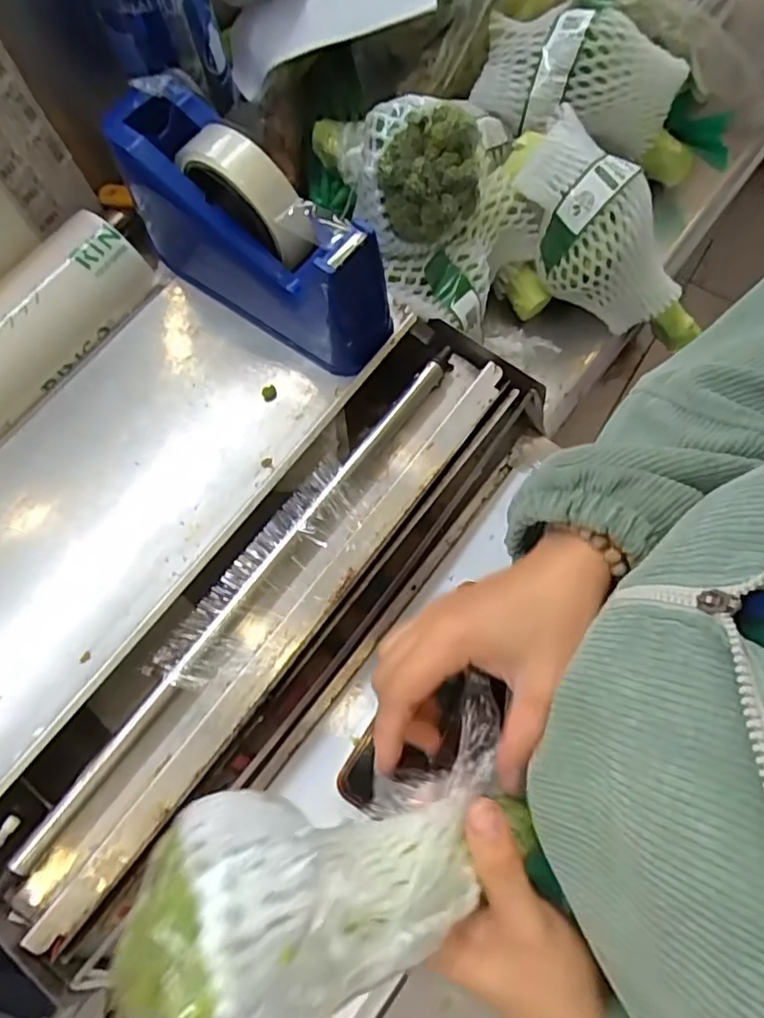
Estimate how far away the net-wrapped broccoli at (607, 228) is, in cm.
51.5
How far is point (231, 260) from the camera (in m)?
0.380
